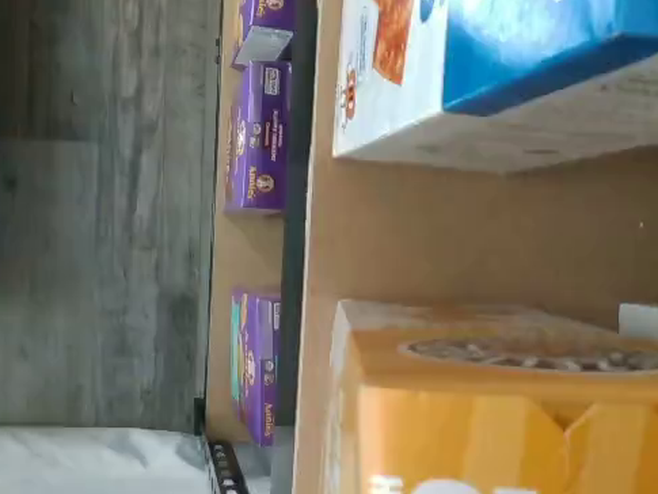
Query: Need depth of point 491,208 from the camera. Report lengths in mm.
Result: The camera is 337 millimeters from point 491,208.
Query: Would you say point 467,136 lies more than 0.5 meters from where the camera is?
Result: No.
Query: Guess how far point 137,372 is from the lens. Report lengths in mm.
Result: I'd estimate 1021 millimeters.
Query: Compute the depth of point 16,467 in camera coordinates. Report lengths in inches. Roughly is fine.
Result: Approximately 37 inches.
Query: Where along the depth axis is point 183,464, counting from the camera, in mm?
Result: That's 948 millimeters.
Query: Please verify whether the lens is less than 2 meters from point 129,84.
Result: Yes.
